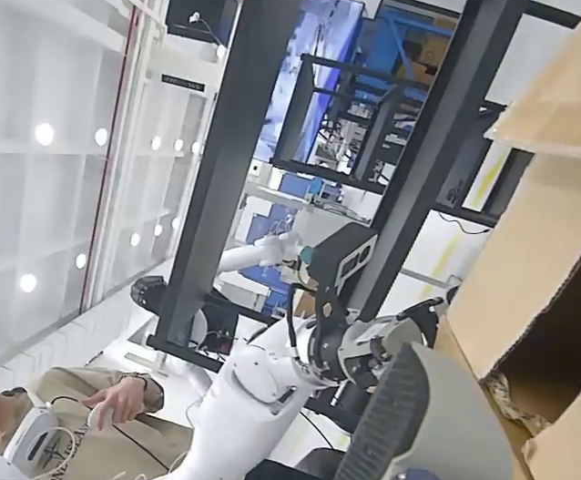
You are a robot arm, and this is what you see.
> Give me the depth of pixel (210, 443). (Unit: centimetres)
roughly 54.7 centimetres
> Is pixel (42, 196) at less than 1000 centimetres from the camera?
yep
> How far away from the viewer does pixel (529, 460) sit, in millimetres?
roughly 187 millimetres
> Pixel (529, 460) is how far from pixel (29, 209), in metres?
roughly 4.705 metres
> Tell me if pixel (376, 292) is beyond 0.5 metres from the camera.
yep
